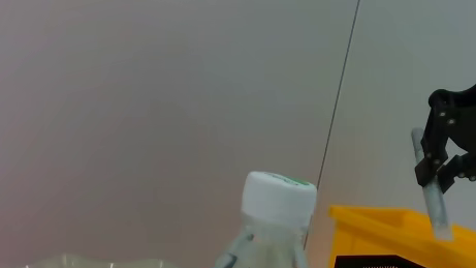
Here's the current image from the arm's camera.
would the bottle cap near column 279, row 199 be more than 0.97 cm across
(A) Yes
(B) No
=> A
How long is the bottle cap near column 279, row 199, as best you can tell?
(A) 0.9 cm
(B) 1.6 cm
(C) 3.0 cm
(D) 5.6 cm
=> C
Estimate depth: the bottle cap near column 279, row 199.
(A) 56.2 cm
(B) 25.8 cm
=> B
